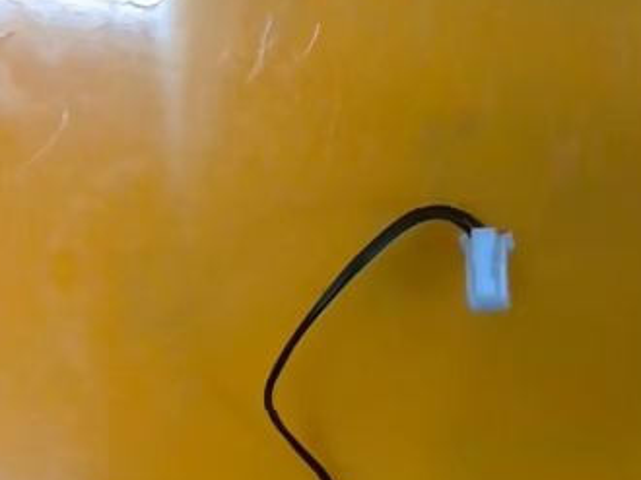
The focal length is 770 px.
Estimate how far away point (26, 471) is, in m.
0.09
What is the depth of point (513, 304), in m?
0.09
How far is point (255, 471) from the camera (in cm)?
9.4
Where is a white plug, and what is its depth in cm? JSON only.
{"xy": [486, 265], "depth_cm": 8.9}
